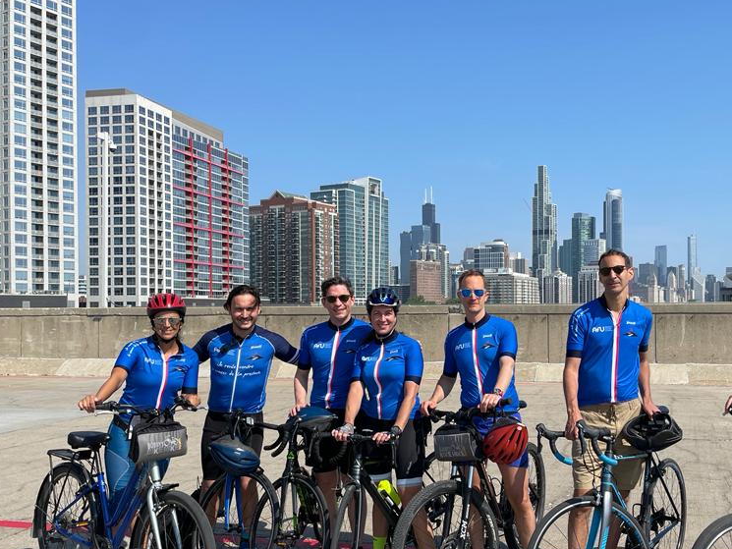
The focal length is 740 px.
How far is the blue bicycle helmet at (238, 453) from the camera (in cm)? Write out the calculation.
Endpoints: (210, 444), (257, 470)
Physical span: about 31.7 cm
Span in the image = sqrt((257 - 210)^2 + (470 - 444)^2) = 54 px
Depth = focal length * physical span / span in the image = 740 * 31.7 / 54 = 434.4 cm
